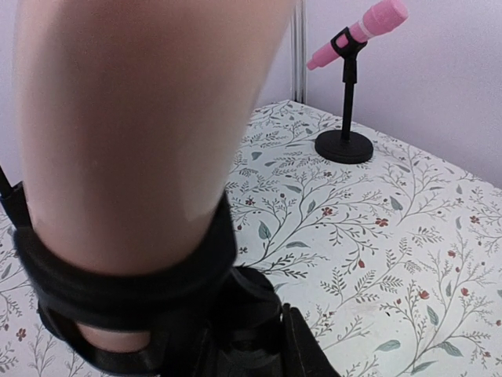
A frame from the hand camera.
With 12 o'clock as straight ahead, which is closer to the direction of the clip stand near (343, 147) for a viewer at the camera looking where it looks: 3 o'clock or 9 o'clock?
3 o'clock.

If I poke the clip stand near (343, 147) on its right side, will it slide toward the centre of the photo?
Yes.

